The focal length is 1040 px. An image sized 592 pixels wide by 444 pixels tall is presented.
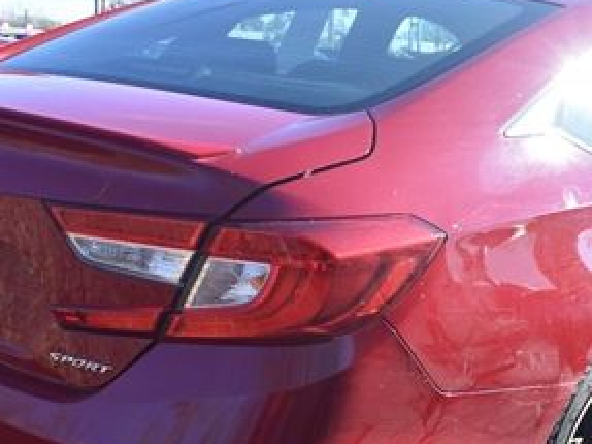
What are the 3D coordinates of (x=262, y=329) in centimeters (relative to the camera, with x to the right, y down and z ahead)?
(-6, 19, 181)

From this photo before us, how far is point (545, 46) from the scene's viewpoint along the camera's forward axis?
8.35ft

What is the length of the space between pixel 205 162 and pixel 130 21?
1.36 m

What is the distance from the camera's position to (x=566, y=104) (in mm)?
2491

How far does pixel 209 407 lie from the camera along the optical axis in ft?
5.94

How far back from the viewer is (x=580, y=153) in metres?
2.44

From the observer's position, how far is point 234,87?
2448 mm

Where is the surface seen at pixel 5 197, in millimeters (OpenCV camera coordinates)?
(-554, -45, 2045)

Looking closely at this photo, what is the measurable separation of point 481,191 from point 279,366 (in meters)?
0.60

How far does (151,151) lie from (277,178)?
0.24 metres

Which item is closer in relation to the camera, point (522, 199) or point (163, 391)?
point (163, 391)

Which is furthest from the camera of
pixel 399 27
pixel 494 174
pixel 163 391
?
pixel 399 27

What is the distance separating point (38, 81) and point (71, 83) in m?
0.08

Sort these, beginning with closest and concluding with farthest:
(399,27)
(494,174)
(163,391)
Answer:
(163,391) < (494,174) < (399,27)

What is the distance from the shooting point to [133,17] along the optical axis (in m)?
3.20

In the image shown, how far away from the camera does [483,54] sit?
2458 millimetres

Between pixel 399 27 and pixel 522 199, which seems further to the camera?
pixel 399 27

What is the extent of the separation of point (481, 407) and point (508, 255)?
32 cm

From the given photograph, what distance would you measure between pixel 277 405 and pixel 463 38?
120cm

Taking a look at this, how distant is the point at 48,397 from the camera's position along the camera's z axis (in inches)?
76.8

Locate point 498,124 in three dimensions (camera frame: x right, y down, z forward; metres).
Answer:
(0.44, -0.21, 2.28)

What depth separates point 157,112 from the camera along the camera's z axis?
2.18 m

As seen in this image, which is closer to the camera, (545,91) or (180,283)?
(180,283)
